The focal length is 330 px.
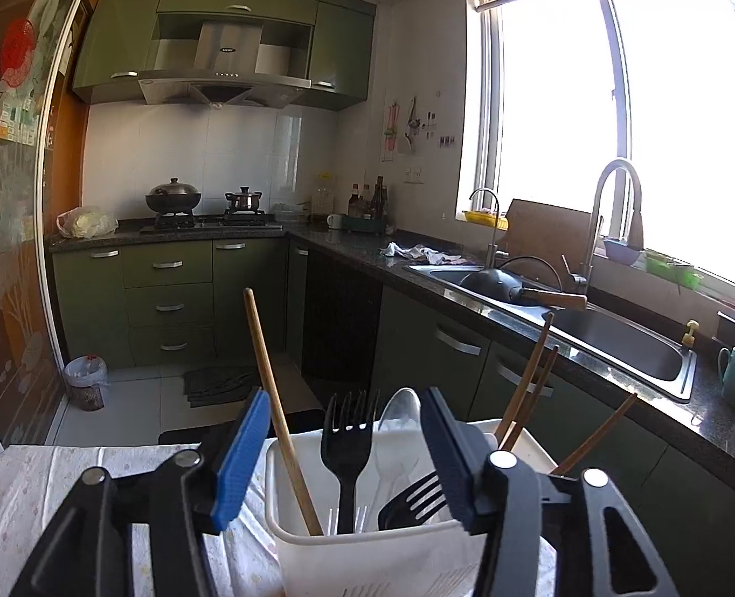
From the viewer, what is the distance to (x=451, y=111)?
138.0 cm

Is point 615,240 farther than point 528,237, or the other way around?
point 528,237

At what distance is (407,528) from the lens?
0.108 metres

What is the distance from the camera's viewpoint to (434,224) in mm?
1579

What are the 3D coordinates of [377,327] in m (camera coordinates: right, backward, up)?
(0.031, -1.008, -0.089)

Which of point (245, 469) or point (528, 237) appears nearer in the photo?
point (245, 469)

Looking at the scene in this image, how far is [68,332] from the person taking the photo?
1190 mm

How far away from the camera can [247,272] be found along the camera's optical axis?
5.367 feet

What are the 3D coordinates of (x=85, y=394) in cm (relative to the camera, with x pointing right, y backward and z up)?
(-136.0, -112.0, -45.3)

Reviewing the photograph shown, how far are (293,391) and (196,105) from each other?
6.120 feet

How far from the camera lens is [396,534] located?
10.5 centimetres

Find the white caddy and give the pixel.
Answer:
[380, 569]

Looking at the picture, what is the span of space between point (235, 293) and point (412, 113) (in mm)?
1362

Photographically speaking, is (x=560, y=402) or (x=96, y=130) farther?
(x=96, y=130)

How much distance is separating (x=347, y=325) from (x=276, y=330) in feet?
2.616

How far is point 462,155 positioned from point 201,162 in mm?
1552

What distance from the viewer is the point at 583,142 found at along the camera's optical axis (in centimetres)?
97.4

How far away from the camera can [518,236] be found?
112.2cm
